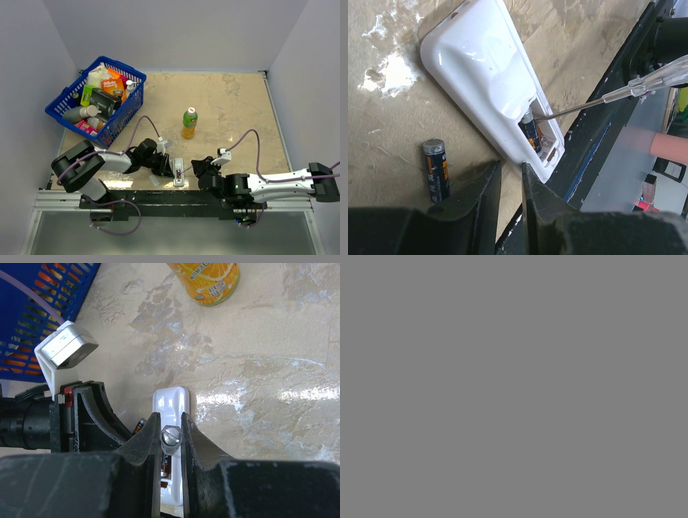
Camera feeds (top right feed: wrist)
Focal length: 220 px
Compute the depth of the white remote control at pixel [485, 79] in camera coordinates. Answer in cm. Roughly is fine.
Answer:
The white remote control at pixel [485, 79] sits about 10 cm away.
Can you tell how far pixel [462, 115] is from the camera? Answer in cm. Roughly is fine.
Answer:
Roughly 12 cm.
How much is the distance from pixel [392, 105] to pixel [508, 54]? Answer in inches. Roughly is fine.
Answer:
Close to 2 in.
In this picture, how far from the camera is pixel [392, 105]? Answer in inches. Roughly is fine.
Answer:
Roughly 4 in.
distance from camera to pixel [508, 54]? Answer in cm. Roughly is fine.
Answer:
11 cm from the camera.
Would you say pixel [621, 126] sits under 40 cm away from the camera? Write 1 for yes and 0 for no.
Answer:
1
